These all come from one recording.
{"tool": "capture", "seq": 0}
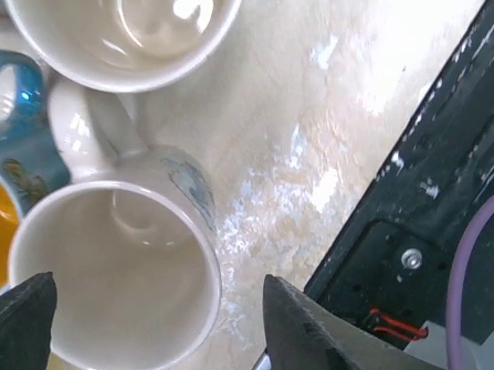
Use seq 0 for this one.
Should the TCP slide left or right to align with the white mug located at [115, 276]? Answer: Left.
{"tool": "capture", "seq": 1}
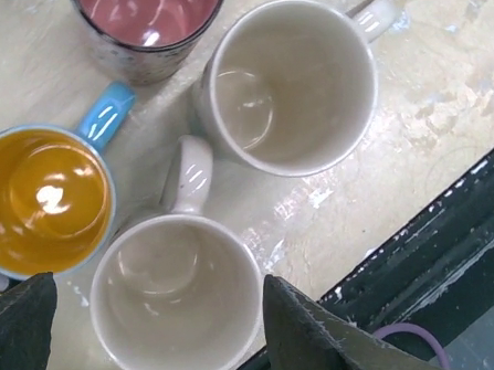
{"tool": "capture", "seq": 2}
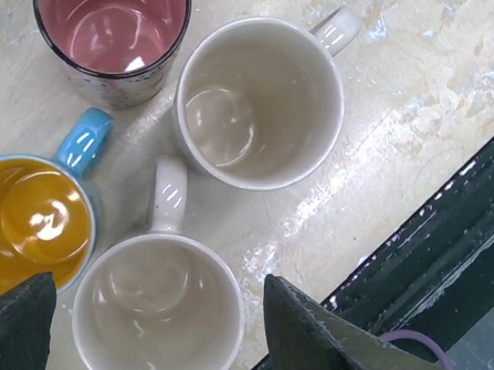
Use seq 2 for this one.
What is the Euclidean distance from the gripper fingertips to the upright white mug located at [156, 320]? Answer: 23.7cm.
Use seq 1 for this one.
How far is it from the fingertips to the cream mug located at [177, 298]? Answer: 23.4cm.
